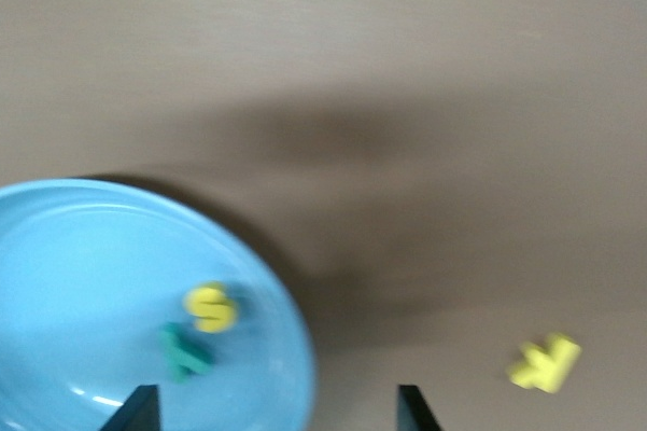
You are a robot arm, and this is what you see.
[request] How far forward is the blue plate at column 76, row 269, measured from the fingertips along where the gripper points?
[reply] For the fingertips to be even with the blue plate, the arm must advance 45 millimeters.
[request] Could you tell me how far to the left or right the blue plate is from the fingers?
[reply] To line the gripper up with the blue plate, it needs to move 103 millimeters to the left.
[request] As seen by the hand camera, should the hand move up or down to line up on the blue plate?
[reply] To face the blue plate head-on, the arm should shift in its camera frame up.
